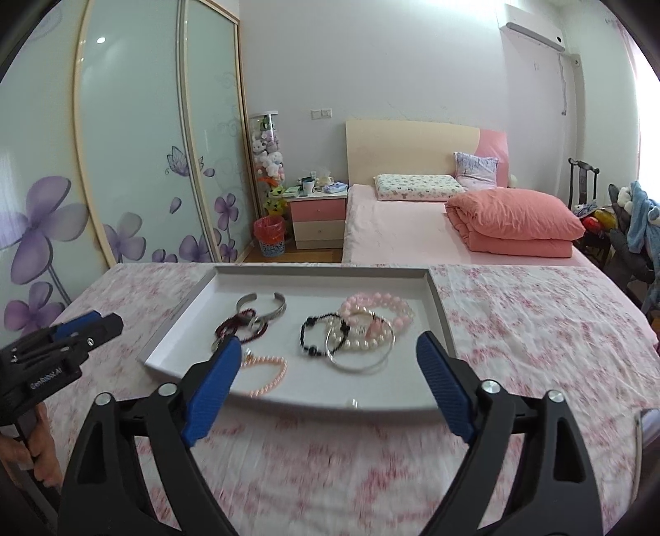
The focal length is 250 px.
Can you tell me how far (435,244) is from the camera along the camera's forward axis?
1.125 m

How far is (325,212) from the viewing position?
1.956 meters

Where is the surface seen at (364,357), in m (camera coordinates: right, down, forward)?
(0.036, 0.094, 0.254)

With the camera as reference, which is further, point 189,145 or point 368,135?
point 368,135

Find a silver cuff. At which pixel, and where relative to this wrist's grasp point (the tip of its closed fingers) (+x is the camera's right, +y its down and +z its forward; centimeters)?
(268,309), offset (-8.3, 2.0, 20.3)

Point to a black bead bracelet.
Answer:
(318,334)

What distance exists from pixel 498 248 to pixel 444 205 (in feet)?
2.170

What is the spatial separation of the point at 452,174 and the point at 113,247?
2402mm

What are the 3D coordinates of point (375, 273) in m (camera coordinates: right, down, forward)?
(0.063, 0.008, 0.348)

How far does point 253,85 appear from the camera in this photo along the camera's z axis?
1775 millimetres

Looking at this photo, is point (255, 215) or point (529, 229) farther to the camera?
point (255, 215)

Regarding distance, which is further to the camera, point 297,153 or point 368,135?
point 297,153

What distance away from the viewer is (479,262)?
0.969 m

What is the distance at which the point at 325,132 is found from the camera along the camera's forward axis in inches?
77.61

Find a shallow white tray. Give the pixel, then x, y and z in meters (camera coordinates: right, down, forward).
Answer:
(439,313), at (0.124, 0.052, 0.264)

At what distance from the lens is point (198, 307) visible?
33.5 centimetres

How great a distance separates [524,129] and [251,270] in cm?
271.2

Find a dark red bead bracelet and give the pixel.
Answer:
(235,326)

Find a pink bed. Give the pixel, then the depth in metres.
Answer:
[413,231], 1.267 metres

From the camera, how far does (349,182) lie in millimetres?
2067

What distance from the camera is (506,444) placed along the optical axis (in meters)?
0.042

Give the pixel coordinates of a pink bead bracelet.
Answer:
[380, 309]

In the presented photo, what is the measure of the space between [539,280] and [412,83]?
2089 mm
